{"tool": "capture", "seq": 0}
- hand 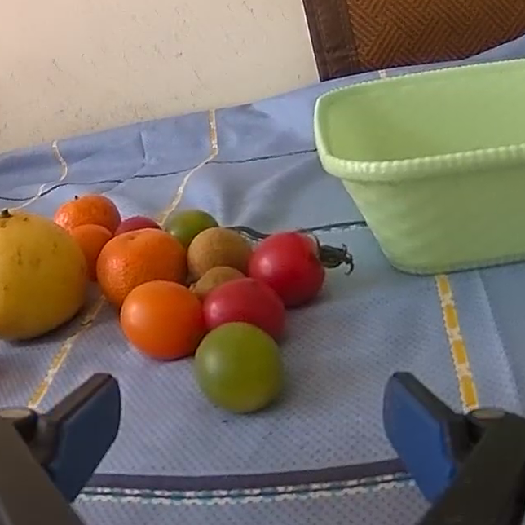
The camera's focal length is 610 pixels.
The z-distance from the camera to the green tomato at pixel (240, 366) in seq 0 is 18.7 cm.
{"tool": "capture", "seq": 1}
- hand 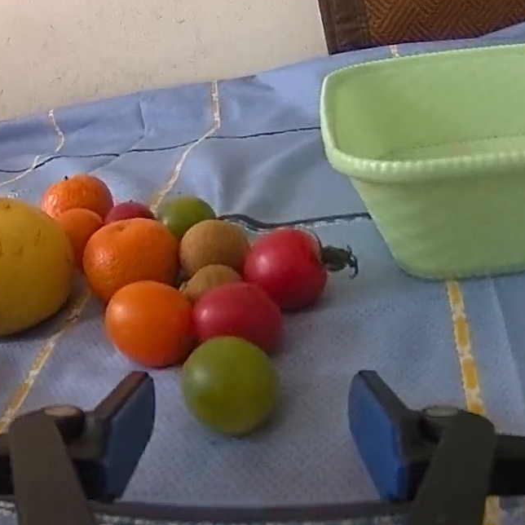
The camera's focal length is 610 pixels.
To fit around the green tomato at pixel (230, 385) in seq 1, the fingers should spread 2.9 cm.
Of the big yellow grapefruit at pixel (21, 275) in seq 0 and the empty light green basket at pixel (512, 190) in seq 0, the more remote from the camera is the big yellow grapefruit.
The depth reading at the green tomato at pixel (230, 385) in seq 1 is 17.0 cm.
